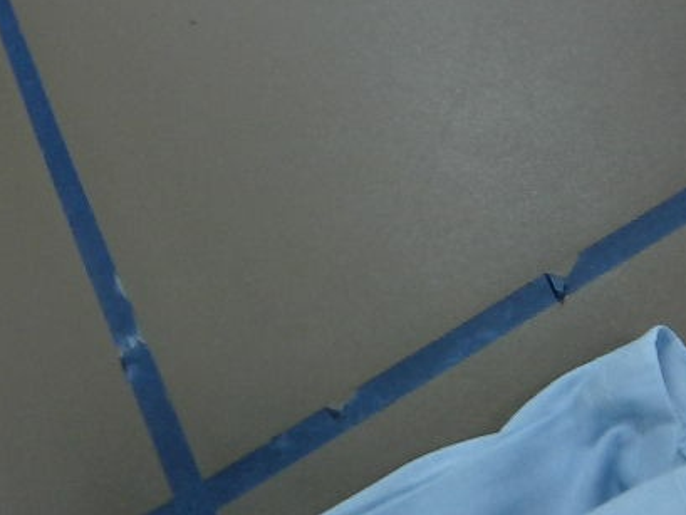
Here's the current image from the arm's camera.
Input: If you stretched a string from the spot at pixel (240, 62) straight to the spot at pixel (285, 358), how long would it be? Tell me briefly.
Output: ~13.0 centimetres
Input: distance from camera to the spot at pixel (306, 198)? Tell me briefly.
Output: Roughly 27.3 centimetres from the viewpoint.
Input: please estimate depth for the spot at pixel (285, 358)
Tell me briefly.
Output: It's 24.6 centimetres away.
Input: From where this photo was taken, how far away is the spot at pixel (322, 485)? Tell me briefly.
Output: Roughly 22.4 centimetres from the viewpoint.
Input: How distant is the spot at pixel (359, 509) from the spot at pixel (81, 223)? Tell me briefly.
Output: That's roughly 15.5 centimetres.
